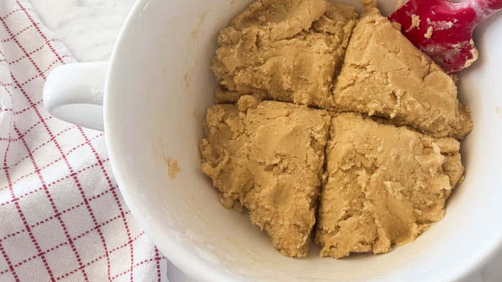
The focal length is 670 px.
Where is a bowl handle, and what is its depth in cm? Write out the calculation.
Pixel: (77, 94)
Edge pixels: (75, 63), (78, 124)
Span in the image = √((78 - 75)² + (124 - 63)²) = 61 px
Physical span ≈ 3.2 cm
Distance = focal length × physical span / span in the image = 670 × 3.2 / 61 = 35.1 cm
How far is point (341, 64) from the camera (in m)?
0.43
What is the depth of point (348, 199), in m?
0.39
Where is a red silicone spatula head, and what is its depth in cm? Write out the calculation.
Pixel: (439, 28)
Edge pixels: (408, 0), (475, 60)
Span in the image = √((475 - 408)² + (60 - 0)²) = 90 px
Physical span ≈ 5.4 cm
Distance = focal length × physical span / span in the image = 670 × 5.4 / 90 = 40.2 cm
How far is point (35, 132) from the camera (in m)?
0.46
